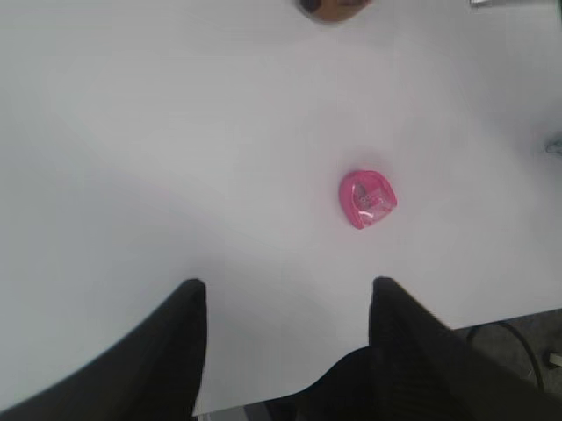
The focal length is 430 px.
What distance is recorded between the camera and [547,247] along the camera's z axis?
0.38m

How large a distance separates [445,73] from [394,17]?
6.0 cm

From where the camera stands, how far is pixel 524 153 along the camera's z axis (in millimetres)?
366

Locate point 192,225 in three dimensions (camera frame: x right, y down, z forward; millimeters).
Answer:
(-61, 20, 294)

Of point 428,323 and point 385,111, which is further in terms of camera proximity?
point 385,111

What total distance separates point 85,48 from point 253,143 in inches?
4.74

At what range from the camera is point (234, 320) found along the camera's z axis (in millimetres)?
305

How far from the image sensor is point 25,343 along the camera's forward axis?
0.27 metres

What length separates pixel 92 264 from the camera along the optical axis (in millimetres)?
278

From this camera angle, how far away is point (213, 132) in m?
0.29

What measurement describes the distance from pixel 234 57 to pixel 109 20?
3.18 inches

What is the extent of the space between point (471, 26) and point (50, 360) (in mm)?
387

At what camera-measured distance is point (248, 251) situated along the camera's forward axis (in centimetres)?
30.5

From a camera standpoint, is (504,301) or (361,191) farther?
(504,301)

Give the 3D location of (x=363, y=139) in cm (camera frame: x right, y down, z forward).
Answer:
(6.2, -4.2, 32.6)

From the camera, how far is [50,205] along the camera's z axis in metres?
0.27

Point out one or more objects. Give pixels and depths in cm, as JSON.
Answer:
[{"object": "pink pencil sharpener", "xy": [368, 198], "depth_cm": 31.3}]
